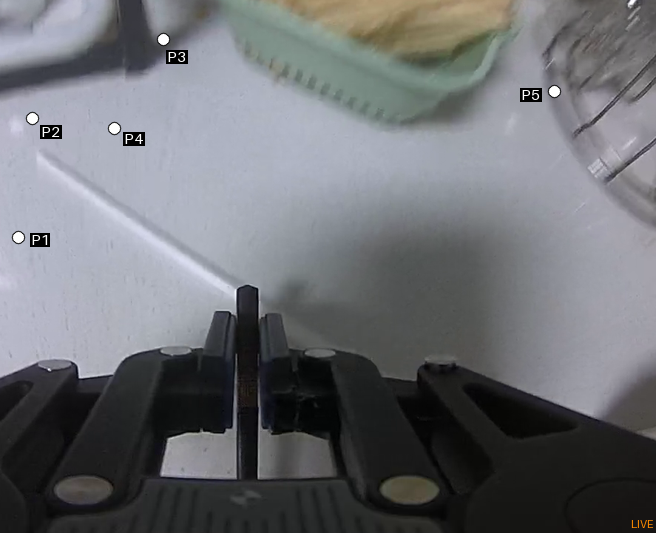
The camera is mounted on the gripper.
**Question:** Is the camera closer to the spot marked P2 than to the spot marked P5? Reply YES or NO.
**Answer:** YES

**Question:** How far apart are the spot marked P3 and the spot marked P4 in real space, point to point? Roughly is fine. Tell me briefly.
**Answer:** My estimate is 0.06 m.

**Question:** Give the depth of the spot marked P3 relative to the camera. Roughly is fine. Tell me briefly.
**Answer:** Estimated at 0.26 m.

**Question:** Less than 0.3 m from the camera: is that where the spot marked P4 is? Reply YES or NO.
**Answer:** YES

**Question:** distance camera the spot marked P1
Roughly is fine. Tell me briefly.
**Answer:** Around 0.20 m.

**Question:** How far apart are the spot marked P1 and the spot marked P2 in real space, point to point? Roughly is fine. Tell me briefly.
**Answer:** The distance is about 0.06 m.

